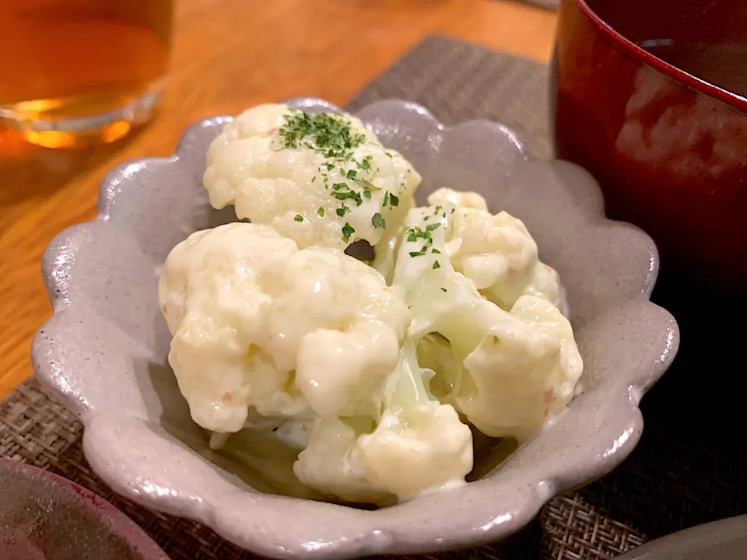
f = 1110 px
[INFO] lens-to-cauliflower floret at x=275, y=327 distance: 0.204 m
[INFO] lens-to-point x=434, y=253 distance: 0.228 m
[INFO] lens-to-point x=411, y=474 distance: 0.200 m
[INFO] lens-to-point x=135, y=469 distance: 0.191 m
